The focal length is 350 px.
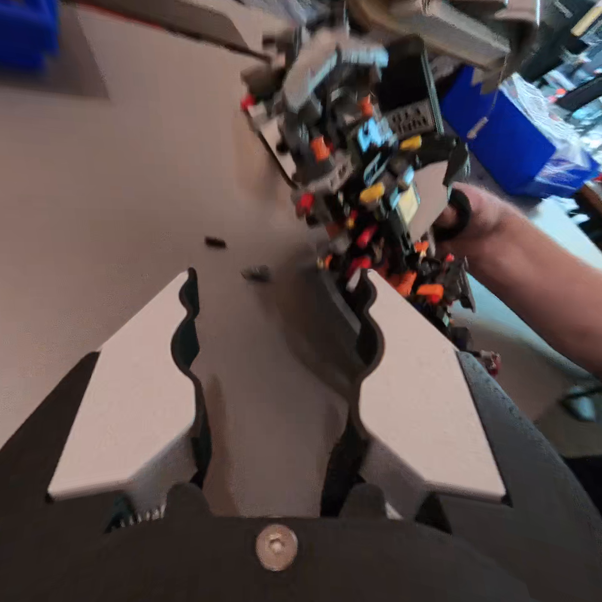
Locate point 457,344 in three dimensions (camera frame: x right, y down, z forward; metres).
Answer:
(0.118, 0.034, 0.274)

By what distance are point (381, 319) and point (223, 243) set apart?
203 millimetres

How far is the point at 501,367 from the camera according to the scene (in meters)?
0.385

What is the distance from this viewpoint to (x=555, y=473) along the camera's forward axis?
2.56 inches

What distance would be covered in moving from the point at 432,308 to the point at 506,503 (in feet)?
0.556

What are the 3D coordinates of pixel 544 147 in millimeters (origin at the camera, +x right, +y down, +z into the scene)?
(425, -270, 647)

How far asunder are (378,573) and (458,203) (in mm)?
282

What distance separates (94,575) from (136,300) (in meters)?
0.199

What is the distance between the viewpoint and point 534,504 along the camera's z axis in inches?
2.36

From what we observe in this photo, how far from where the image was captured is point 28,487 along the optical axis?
0.056 metres

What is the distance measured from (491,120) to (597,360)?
53.0 centimetres

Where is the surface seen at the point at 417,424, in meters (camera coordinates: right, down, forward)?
(0.023, 0.025, 0.072)

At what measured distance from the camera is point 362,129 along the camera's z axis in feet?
0.589

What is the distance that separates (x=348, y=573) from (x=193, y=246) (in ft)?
0.834

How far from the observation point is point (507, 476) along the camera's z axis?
64mm

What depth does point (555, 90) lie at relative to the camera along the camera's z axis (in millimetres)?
3323

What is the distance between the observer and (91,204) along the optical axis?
0.798ft

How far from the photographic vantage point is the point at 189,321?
0.326 feet
